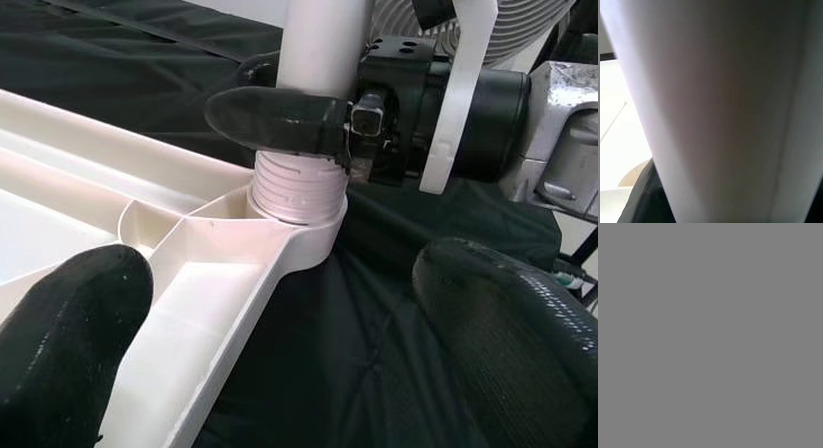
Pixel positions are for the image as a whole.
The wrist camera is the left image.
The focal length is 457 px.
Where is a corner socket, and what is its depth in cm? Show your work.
Position in the image: (297, 193)
Endpoints: (252, 183), (344, 195)
Size in pixels = sqrt((344 - 252)^2 + (195 - 183)^2) = 93 px
Physical size ≈ 4.7 cm
Distance = focal length * physical size / size in pixels = 457 * 4.7 / 93 = 23.1 cm
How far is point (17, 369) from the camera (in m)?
0.058
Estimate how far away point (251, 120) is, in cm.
18.5
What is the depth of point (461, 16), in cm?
15.0
